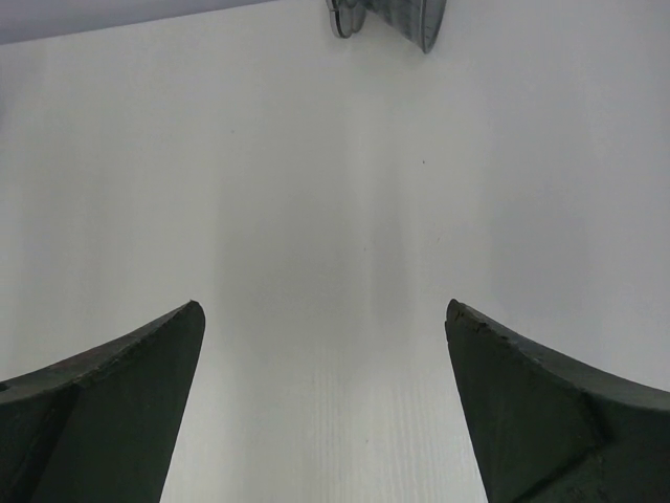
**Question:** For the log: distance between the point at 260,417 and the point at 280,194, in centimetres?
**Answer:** About 18.7 cm apart.

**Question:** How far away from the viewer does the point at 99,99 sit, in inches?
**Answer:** 16.3 in, roughly.

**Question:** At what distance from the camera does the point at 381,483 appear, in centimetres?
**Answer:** Depth: 30.4 cm.

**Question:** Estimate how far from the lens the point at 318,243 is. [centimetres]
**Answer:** The point at 318,243 sits about 34.6 cm away.

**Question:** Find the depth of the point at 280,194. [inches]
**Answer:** The point at 280,194 sits about 14.2 in away.

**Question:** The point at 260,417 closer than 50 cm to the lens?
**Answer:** yes

